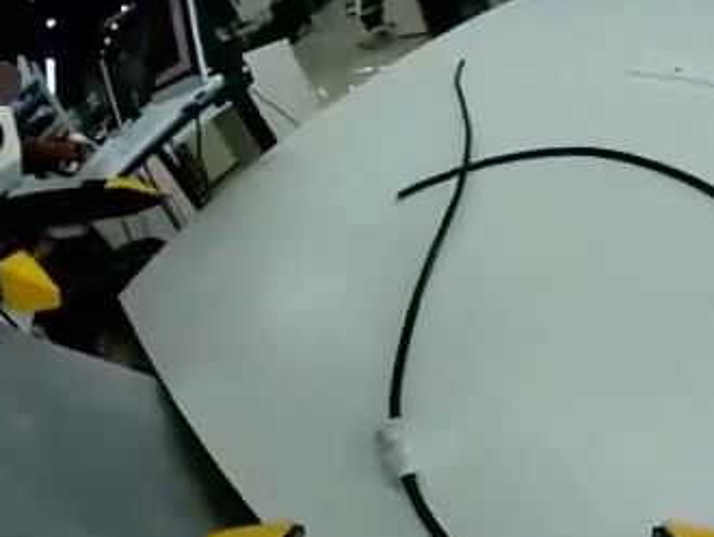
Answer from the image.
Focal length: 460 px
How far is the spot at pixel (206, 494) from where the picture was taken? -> ~11.7 inches
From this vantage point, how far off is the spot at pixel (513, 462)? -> ~7.7 inches
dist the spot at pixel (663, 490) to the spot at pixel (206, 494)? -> ~11.7 inches
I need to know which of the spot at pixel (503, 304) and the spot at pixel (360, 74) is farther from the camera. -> the spot at pixel (360, 74)
